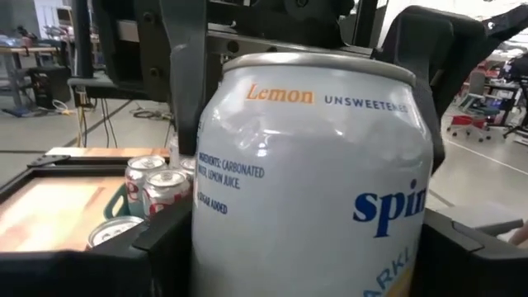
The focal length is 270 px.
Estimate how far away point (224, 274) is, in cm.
6.2
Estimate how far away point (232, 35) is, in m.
0.128
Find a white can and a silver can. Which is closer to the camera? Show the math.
White can: pixel (314, 156), depth: about 5.4 cm
Silver can: pixel (143, 164), depth: about 41.1 cm
Depths: 5.4 < 41.1
Closer: white can
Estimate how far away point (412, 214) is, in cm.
6.0
